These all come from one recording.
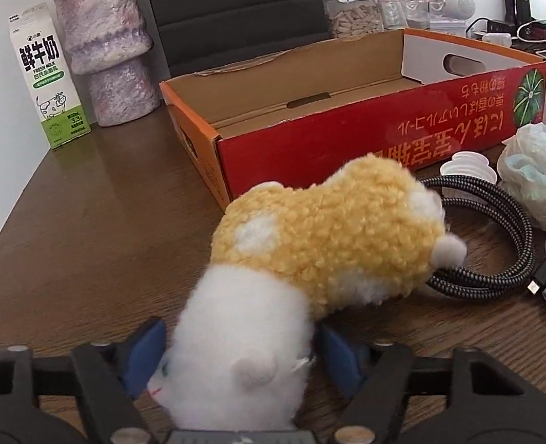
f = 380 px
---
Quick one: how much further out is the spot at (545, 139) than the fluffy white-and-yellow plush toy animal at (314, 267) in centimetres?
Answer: 4.4 cm
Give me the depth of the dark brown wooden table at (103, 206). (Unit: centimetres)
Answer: 32.4 cm
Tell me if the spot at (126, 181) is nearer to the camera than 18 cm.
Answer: nope
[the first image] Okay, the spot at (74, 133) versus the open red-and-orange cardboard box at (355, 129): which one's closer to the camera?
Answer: the open red-and-orange cardboard box at (355, 129)
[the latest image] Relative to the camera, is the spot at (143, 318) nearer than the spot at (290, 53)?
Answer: yep
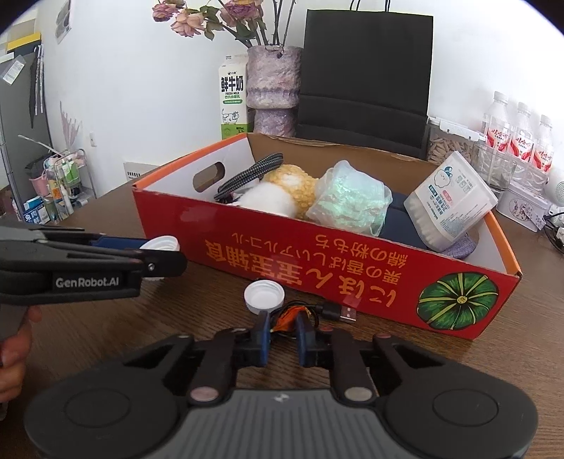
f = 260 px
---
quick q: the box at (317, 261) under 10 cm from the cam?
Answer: nope
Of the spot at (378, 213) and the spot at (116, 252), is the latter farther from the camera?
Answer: nope
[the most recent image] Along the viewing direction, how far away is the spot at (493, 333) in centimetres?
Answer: 16.7 cm
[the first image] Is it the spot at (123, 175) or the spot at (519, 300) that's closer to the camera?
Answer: the spot at (519, 300)
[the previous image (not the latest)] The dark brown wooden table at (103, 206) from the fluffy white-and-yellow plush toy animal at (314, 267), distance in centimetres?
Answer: 25.6 cm
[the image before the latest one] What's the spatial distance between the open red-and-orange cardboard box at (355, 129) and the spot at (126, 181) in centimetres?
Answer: 23.9 cm
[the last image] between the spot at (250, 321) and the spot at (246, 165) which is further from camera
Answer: the spot at (246, 165)
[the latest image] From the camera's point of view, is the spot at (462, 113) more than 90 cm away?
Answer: nope
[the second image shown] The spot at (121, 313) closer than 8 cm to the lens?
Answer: nope
